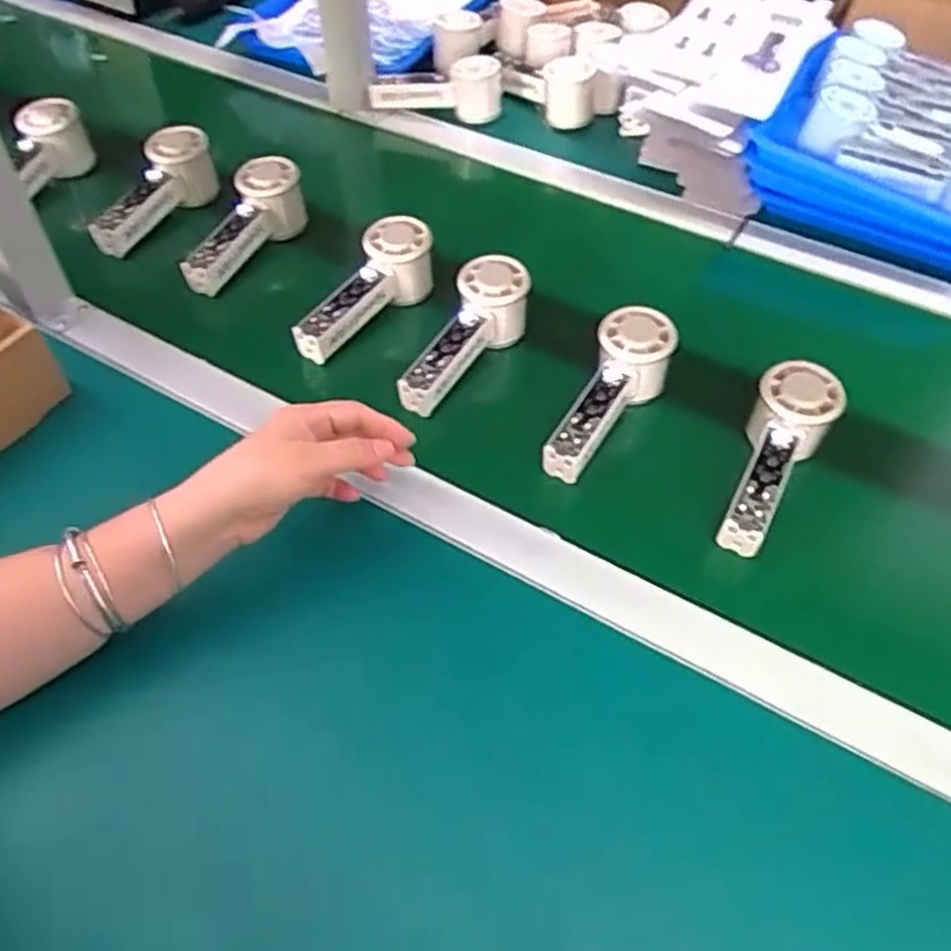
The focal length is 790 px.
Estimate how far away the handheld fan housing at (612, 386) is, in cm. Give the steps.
Opposite edges: (653, 308), (572, 485)
Actual size ≈ 15.0 cm
Apparent size = √((653 − 572)² + (485 − 308)²) = 195 px
Depth = focal length × actual size / apparent size = 790 × 15.0 / 195 = 60.8 cm
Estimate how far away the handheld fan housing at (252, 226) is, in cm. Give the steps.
Opposite edges: (179, 266), (300, 178)
Actual size ≈ 14.2 cm
Apparent size = √((300 − 179)² + (266 − 178)²) = 150 px
Depth = focal length × actual size / apparent size = 790 × 14.2 / 150 = 74.8 cm
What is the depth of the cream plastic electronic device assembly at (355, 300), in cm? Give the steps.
Opposite edges: (426, 223), (319, 365)
Actual size ≈ 15.5 cm
Apparent size = √((426 − 319)² + (365 − 223)²) = 178 px
Depth = focal length × actual size / apparent size = 790 × 15.5 / 178 = 68.8 cm
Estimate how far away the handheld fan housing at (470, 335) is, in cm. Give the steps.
Opposite edges: (514, 258), (423, 418)
Actual size ≈ 15.2 cm
Apparent size = √((514 − 423)² + (418 − 258)²) = 184 px
Depth = focal length × actual size / apparent size = 790 × 15.2 / 184 = 65.3 cm
